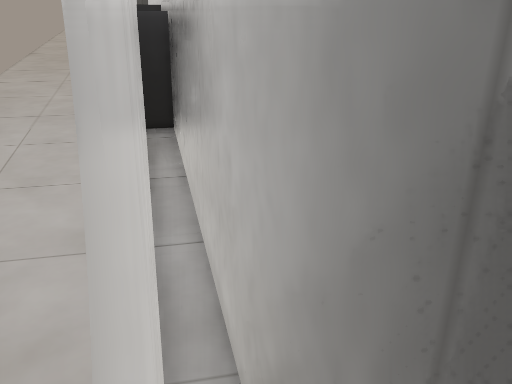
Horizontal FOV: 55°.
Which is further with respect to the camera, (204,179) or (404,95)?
(204,179)

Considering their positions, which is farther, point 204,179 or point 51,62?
point 51,62

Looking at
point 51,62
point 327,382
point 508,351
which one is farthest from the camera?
point 51,62

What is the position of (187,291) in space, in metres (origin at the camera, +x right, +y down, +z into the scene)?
(-0.094, 0.137, 0.674)

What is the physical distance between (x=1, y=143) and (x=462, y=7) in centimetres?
135.3

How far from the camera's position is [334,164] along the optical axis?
210 mm

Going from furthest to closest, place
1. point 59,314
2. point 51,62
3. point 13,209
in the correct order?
point 51,62
point 13,209
point 59,314

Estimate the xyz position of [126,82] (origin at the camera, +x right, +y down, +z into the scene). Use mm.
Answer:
(-21, -18, 79)

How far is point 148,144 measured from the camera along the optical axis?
1.277 m

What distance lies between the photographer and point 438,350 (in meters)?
0.141

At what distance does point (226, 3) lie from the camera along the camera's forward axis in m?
0.434

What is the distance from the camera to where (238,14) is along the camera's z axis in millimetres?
386

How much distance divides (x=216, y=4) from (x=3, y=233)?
56.8cm

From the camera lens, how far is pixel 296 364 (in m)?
0.295

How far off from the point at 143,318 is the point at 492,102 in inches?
3.53

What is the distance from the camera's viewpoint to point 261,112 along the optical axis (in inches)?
13.18

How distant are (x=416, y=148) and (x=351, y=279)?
75 millimetres

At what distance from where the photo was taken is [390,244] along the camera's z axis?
165 millimetres

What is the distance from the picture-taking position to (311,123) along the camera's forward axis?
23.5 cm

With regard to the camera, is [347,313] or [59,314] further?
[59,314]

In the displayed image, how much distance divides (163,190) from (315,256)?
2.575 feet

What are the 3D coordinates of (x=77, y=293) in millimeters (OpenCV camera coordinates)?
(-243, 138, 666)

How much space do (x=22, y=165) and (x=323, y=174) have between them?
1062mm
